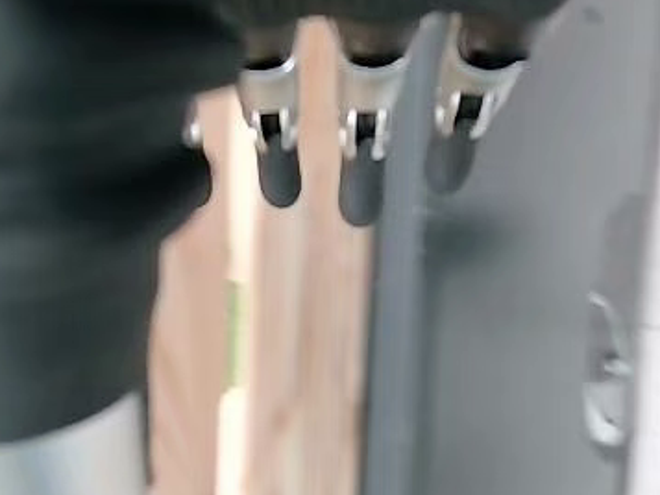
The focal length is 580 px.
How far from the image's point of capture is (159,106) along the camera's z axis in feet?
0.19

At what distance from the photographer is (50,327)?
0.06m

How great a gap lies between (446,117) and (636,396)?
542 millimetres

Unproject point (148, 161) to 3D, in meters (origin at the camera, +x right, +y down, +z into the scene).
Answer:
(-0.019, -0.009, 0.062)

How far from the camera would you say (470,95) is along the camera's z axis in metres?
0.14

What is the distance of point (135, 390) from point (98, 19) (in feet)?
0.15

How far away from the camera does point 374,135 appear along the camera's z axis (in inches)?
6.38

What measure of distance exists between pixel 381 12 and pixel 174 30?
0.04 meters

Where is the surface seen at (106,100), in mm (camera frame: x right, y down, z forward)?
(-20, -13, 54)

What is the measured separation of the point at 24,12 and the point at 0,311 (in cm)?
2.8

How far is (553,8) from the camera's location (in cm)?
9.2

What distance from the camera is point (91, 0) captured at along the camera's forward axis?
49mm

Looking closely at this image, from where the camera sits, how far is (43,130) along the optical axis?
2.00 inches

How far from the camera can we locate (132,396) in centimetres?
7.5

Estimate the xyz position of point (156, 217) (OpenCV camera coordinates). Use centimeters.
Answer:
(-1.9, -0.3, 6.3)

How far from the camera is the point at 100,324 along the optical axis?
0.07 meters
